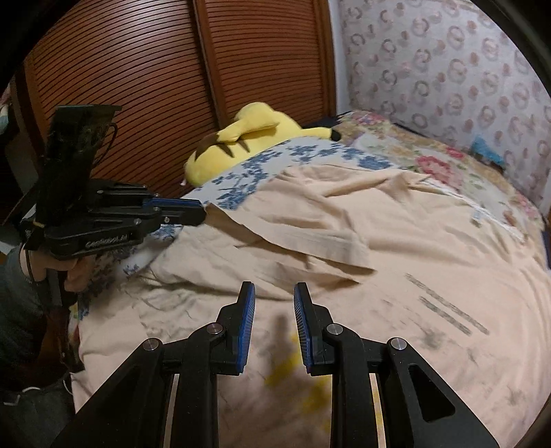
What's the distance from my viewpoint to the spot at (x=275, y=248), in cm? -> 18.4
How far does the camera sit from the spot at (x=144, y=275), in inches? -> 7.5
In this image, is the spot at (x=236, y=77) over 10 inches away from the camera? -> Yes
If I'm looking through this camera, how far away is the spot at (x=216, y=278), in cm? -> 16.9
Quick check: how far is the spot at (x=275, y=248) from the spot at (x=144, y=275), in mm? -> 138
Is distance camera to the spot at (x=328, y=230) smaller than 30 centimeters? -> Yes
